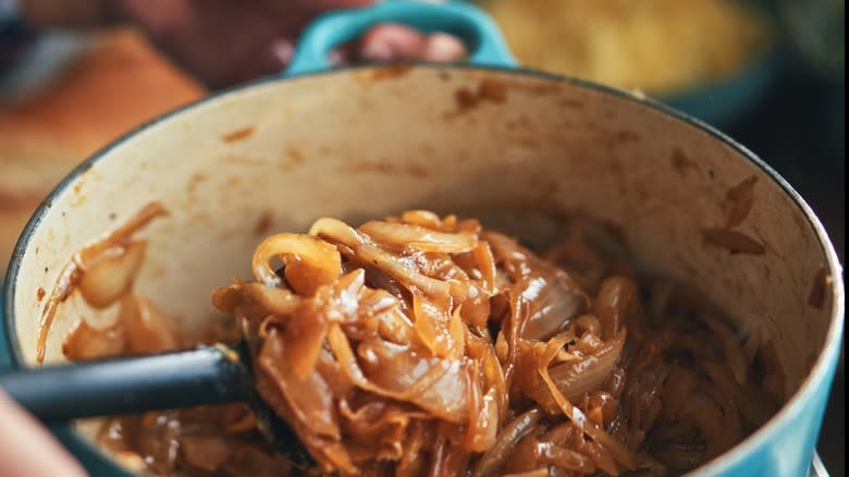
> camera to the caramelized onion at pixel (111, 273) distance pls
0.406 meters.
